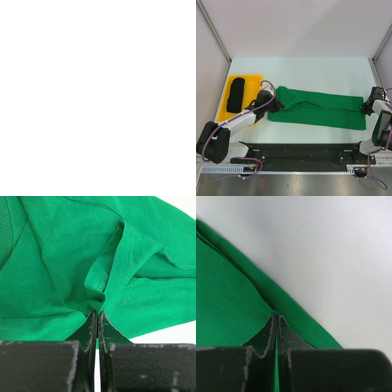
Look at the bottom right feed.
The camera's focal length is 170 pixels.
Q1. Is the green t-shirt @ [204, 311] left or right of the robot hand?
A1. left

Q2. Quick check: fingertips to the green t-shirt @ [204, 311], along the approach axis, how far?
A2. About 2.1 cm.

